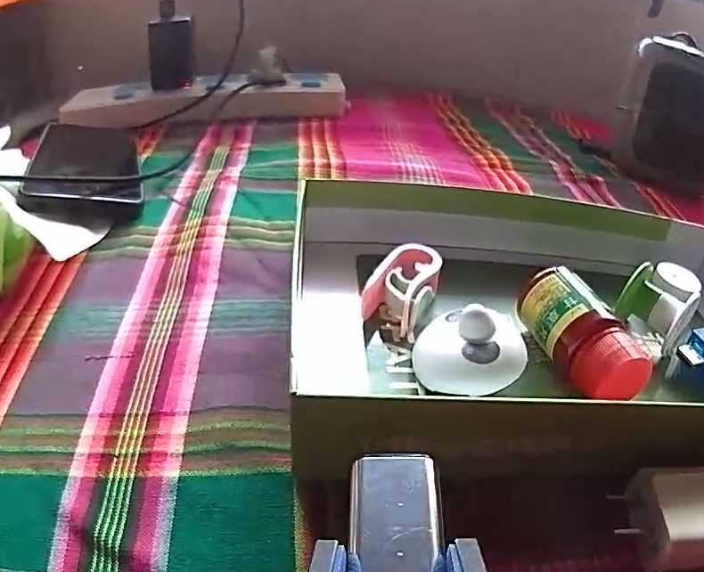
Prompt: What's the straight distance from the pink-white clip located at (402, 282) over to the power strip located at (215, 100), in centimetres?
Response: 31.0 centimetres

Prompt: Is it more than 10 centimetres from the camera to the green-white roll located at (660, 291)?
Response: yes

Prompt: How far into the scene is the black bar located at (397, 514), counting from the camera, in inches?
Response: 4.6 inches

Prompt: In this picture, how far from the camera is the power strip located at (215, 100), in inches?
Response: 17.8 inches

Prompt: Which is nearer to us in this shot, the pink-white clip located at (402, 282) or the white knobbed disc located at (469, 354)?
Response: the white knobbed disc

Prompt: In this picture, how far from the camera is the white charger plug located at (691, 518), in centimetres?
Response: 13.1 centimetres

